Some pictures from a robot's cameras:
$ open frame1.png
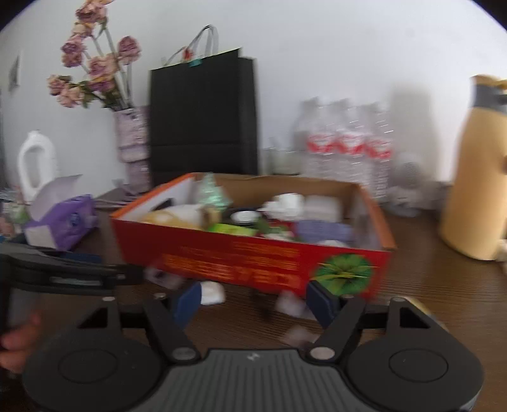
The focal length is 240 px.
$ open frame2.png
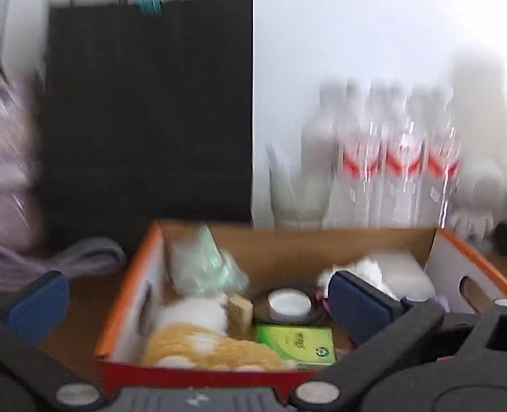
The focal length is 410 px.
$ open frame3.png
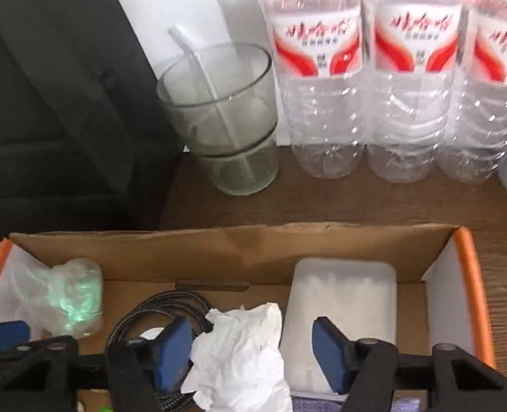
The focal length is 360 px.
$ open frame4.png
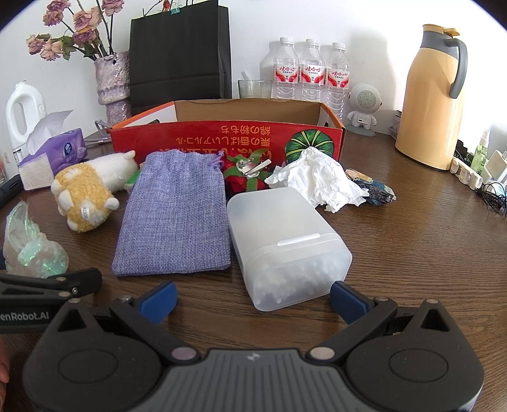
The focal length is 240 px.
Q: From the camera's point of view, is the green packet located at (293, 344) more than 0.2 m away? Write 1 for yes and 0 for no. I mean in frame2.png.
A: 1
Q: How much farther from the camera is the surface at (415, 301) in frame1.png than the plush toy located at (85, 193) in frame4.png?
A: 0.035 m
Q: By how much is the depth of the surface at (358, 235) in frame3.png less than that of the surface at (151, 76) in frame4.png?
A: 0.268 m
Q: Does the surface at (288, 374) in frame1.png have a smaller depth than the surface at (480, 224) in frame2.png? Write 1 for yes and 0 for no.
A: 1
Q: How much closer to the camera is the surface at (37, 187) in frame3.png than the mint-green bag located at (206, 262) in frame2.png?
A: 0.137 m
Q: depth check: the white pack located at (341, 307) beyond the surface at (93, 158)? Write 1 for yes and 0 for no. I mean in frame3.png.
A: 0
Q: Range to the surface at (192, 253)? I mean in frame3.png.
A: around 0.223 m
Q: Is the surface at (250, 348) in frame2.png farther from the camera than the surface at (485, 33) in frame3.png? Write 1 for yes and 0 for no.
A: 1
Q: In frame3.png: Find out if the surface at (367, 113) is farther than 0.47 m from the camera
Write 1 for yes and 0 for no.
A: 0
